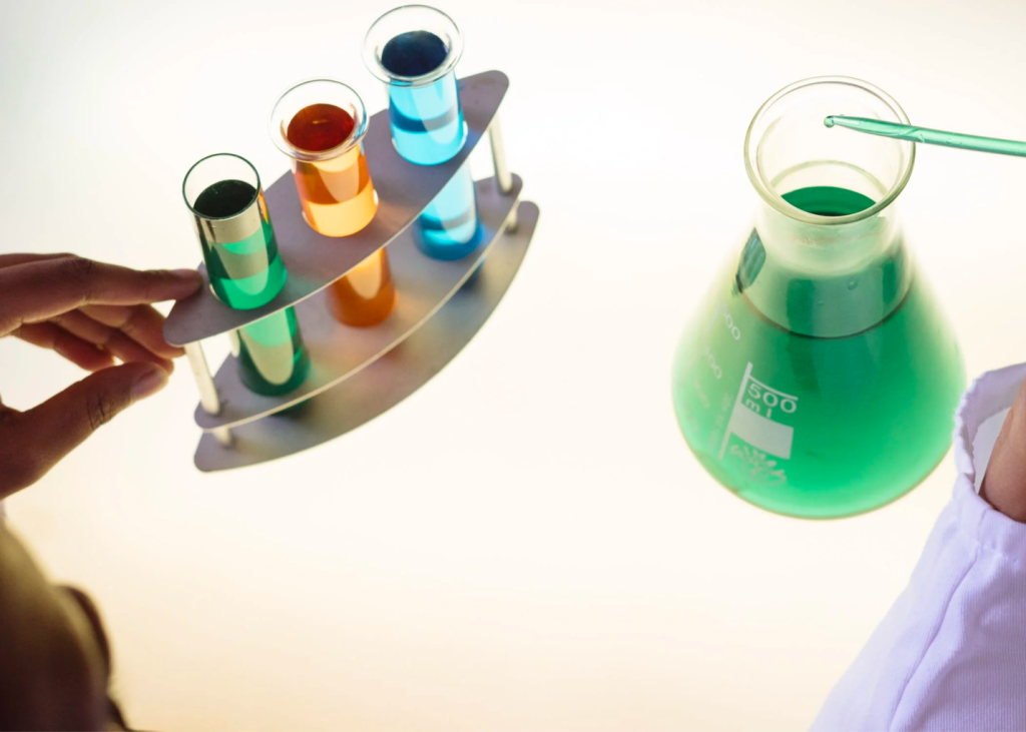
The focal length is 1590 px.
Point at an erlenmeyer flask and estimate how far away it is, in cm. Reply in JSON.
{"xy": [821, 323], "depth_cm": 52.3}
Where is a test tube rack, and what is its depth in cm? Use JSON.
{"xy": [361, 350], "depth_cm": 61.6}
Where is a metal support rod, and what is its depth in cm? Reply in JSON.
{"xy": [501, 166], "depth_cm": 63.7}
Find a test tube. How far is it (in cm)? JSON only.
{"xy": [335, 185], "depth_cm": 55.9}
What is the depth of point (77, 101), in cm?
75.9
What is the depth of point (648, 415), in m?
0.672
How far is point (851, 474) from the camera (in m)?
0.557
